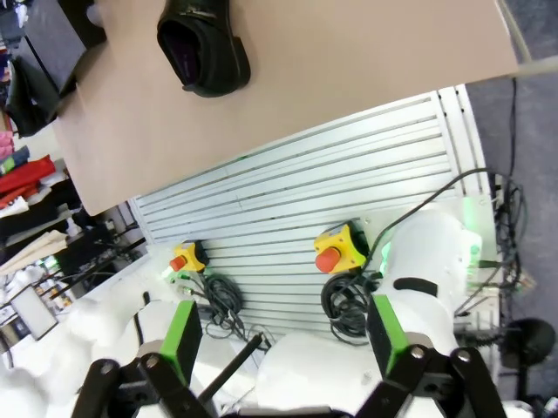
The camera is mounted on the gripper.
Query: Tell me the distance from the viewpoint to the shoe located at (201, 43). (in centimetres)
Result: 35.6
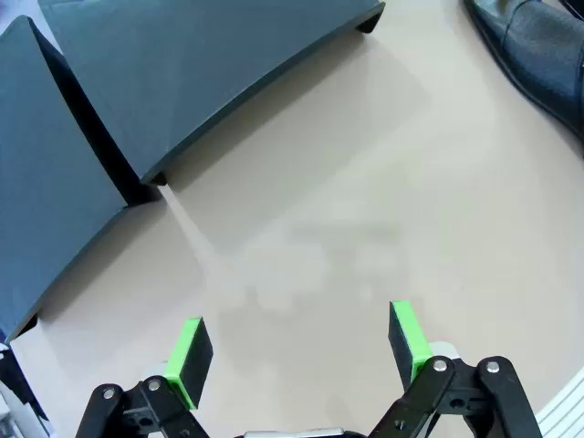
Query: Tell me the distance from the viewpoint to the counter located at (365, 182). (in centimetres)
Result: 24.6
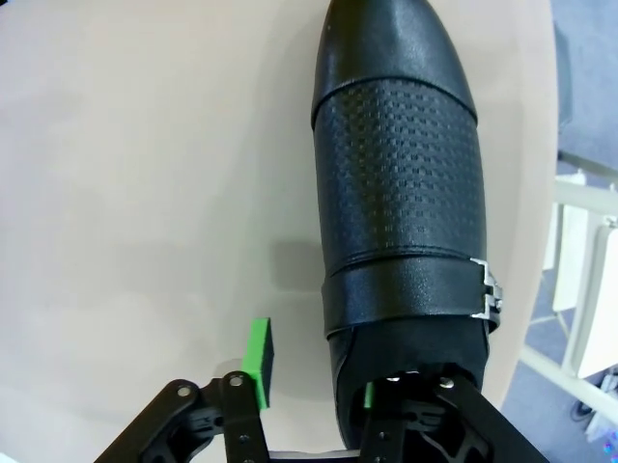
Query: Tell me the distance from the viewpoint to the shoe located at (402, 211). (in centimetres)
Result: 12.6
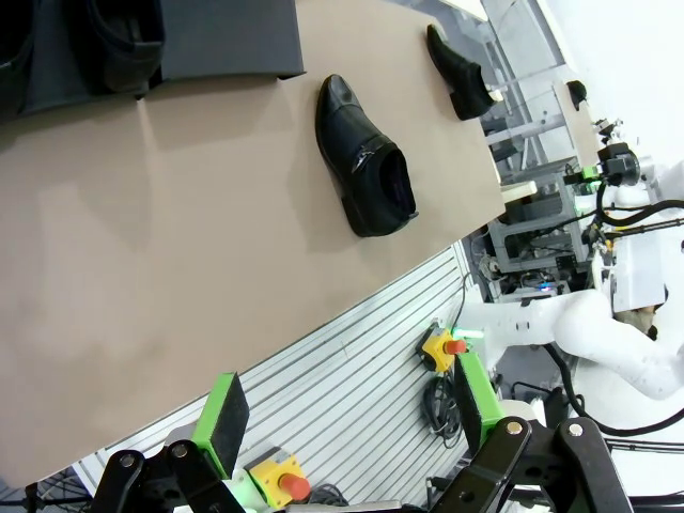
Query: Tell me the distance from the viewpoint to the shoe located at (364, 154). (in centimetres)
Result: 54.1
